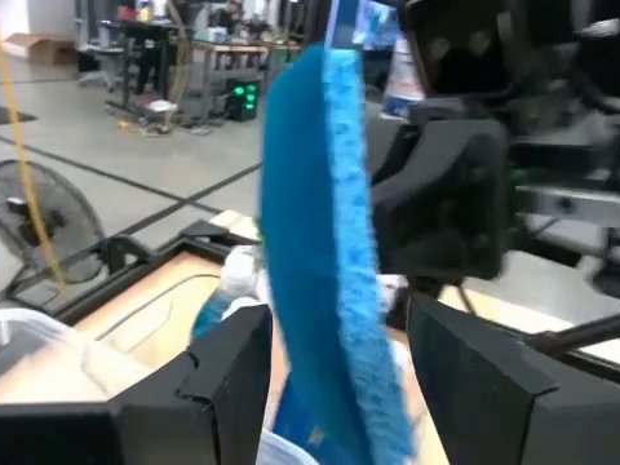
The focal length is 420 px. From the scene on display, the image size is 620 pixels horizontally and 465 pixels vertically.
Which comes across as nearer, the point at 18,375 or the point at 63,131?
the point at 18,375

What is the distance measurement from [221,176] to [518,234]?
3572 mm

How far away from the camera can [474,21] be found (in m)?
0.17

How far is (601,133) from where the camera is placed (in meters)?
0.14

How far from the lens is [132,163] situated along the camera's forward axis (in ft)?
11.55

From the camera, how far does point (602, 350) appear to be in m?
0.61

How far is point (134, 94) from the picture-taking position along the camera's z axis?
509.9cm

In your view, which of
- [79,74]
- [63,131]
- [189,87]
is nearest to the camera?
[63,131]

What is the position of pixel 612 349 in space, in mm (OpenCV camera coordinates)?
(443, 171, 619)

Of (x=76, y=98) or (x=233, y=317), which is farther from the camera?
(x=76, y=98)

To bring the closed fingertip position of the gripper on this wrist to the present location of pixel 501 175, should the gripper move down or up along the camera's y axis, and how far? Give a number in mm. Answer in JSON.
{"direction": "up", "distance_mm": 40}

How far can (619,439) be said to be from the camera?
0.145ft

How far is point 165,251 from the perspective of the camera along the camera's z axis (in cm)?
62.2

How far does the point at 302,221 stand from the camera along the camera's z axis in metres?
0.11

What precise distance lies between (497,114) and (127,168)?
141.80 inches

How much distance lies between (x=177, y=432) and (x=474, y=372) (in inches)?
1.98

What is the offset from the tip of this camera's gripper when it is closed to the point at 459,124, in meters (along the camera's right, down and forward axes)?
(0.047, -0.059, 0.043)

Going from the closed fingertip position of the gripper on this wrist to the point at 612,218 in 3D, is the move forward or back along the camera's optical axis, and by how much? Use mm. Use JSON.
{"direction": "forward", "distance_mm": 24}

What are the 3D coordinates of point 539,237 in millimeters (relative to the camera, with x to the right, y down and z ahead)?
(88, 2, 163)

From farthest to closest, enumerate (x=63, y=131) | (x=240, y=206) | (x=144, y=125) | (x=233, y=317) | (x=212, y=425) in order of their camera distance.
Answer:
(x=144, y=125), (x=63, y=131), (x=240, y=206), (x=233, y=317), (x=212, y=425)

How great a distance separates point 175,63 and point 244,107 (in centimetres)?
104.3

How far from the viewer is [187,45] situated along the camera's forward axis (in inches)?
191.31

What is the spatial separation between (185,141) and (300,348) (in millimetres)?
4507

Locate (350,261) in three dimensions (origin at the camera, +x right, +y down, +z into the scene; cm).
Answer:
(0.9, 0.7, 9.7)

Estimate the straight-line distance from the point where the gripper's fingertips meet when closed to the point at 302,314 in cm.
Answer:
1.1

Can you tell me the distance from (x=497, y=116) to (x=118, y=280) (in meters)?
0.51

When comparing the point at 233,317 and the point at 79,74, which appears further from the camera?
the point at 79,74
